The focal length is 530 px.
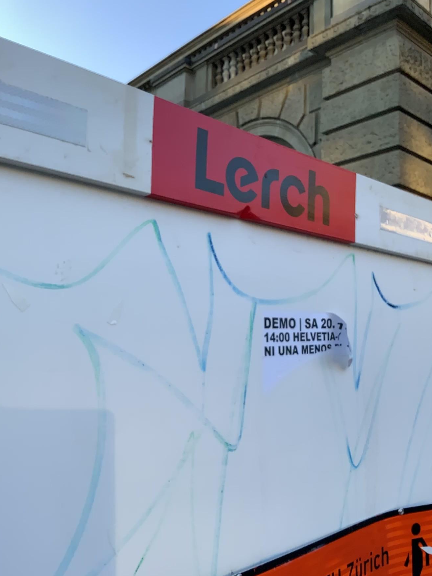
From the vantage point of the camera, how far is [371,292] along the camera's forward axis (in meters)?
1.17

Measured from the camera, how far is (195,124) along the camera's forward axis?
2.67ft

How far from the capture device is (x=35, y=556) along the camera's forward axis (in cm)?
65

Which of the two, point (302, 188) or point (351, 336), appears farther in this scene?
point (351, 336)

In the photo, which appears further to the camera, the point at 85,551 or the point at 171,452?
the point at 171,452

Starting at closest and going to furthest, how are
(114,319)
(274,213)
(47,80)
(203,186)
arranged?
(47,80) → (114,319) → (203,186) → (274,213)

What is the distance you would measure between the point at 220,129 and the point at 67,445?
523 mm

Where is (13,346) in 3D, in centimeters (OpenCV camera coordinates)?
(-25, 7, 64)

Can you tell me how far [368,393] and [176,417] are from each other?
51 centimetres

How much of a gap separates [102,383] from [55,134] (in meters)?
0.33

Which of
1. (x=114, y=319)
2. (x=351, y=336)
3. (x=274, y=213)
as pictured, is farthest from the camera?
(x=351, y=336)

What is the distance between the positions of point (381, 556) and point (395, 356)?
16.8 inches

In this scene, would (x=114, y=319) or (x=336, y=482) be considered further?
(x=336, y=482)

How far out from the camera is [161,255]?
802mm

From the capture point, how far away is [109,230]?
0.74m

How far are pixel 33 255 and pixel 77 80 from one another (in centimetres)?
24

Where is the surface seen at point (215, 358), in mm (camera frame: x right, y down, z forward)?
(0, 114, 858)

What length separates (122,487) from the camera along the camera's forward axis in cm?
73

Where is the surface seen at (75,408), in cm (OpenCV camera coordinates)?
(-18, 16, 69)

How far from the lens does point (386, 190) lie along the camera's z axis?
1238 mm

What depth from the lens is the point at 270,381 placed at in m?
0.94

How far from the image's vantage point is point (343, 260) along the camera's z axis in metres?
1.11

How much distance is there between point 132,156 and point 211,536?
59cm
